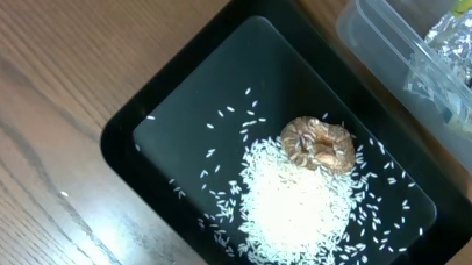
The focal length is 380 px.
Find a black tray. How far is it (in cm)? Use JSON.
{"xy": [260, 58], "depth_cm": 32.2}
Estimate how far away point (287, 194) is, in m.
0.33
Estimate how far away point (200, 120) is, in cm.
32.6
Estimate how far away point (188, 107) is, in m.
0.32
